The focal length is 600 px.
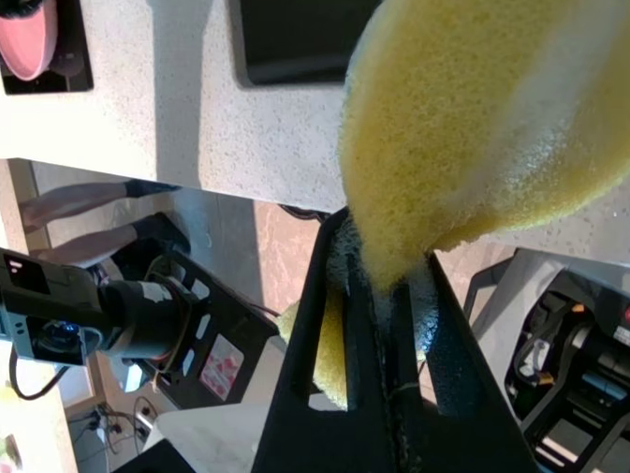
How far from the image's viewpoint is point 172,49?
0.601 metres

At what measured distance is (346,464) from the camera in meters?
0.083

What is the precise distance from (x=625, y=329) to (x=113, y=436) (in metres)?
3.111

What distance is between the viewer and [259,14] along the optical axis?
0.558 meters

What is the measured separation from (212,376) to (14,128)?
585mm

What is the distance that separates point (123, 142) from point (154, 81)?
0.374 ft

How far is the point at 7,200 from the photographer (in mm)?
1181

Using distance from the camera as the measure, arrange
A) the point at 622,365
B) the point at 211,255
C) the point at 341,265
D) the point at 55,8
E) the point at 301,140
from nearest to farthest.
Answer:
1. the point at 341,265
2. the point at 301,140
3. the point at 55,8
4. the point at 622,365
5. the point at 211,255

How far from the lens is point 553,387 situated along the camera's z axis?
1.048 m

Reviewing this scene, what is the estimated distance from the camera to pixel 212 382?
2.220ft

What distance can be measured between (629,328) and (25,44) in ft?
3.280

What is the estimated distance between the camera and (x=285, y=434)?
0.091m

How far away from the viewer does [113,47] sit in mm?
686

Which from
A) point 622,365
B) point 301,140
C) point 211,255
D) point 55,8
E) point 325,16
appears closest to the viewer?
point 301,140

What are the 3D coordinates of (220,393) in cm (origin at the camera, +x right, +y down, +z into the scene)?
(-10.5, 17.5, 66.4)

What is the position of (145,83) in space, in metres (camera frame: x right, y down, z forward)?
(-0.183, -0.164, 0.655)

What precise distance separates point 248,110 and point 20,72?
0.445 metres

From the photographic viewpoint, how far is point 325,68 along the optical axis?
0.605 m

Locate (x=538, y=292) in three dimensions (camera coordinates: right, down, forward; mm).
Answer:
(405, 103, 1088)

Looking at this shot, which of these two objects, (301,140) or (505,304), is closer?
(301,140)

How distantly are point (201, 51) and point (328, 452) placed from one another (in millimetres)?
535

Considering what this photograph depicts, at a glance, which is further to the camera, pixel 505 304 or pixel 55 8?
pixel 505 304

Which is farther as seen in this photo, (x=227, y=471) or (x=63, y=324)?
(x=63, y=324)
